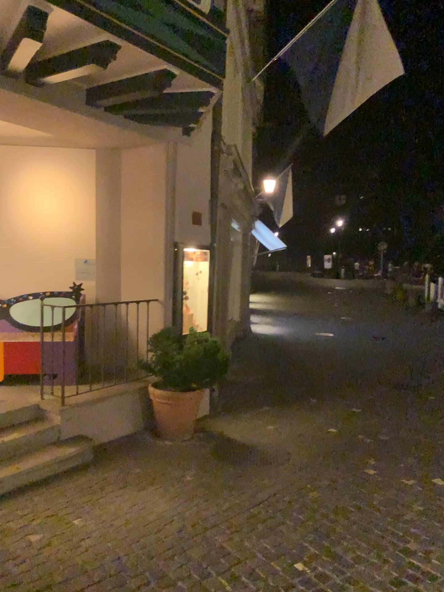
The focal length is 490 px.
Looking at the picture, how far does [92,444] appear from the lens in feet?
14.0

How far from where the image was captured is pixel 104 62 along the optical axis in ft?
11.2

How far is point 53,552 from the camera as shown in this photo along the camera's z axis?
2.76 meters

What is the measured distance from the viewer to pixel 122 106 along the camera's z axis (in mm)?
4070

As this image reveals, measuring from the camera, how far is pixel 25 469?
360cm

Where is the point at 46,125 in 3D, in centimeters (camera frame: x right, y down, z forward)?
(-154, -145, 434)

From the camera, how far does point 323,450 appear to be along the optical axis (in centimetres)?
452

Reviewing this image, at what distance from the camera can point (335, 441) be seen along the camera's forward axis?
15.6 ft

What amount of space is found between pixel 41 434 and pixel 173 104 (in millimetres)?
2969

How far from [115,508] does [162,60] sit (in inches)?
123

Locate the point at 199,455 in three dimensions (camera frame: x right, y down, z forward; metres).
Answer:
(-0.19, 1.45, 4.30)

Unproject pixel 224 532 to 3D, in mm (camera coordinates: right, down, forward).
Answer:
(20, 1501, 3055)

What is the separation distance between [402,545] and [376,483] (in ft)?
2.91

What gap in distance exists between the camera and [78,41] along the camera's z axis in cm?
313

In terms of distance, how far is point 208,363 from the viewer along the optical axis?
464 centimetres

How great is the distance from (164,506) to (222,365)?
1.62 meters

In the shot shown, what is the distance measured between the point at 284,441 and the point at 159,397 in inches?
49.8

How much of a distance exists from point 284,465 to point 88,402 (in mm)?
1831
